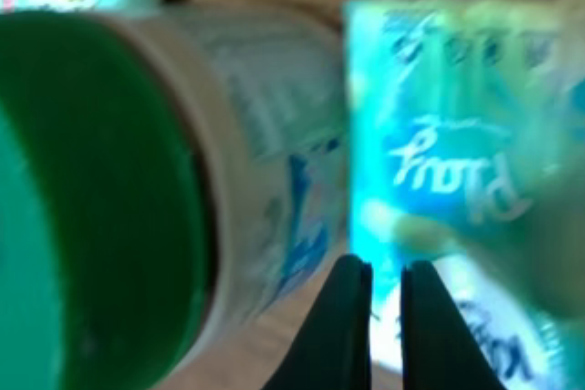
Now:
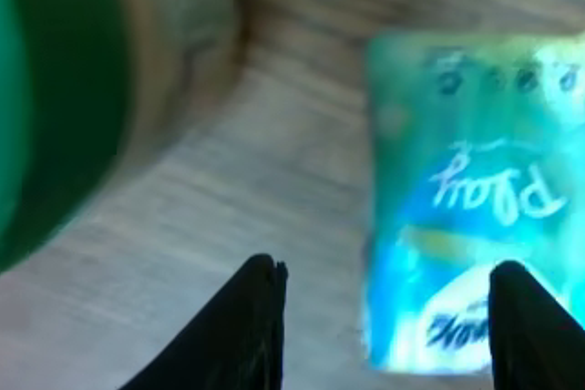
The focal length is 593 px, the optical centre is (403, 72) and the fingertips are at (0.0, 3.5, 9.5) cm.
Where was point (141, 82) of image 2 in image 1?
[220, 210]
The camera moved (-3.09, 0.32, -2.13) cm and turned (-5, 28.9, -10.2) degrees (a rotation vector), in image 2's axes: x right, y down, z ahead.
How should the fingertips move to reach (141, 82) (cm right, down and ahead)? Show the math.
Same point in image 1: (220, 210)
Lens distortion: small
With the camera's turn undone = (220, 210) rotated by (5, -28.9, 10.2) degrees = (-232, 117)
Parallax in x = -232 - 141 = -373 px
Pixels from centre = -232 - 403 = -635 px
Depth = (focal length * move right - pixels from centre * move ahead) / parallax = (593 * (-3.09) - (-635) * (-2.13)) / (-373) = (-1832.37 - 1352.55) / (-373) = -3184.92 / (-373) = 8.5 cm
Right of the camera = (x - centre x) * depth / focal length = (141 - 403) * 8.5 / 593 = -3.8 cm
Down from the camera = (y - centre y) * depth / focal length = (82 - 72) * 8.5 / 593 = 0.1 cm
From the fingertips = (right, down, depth) - fingertips = (-3.8, 0.1, 8.5) - (0.0, 3.5, 9.5) = (-3.8, -3.4, -1.0) cm
Between the fingers? no
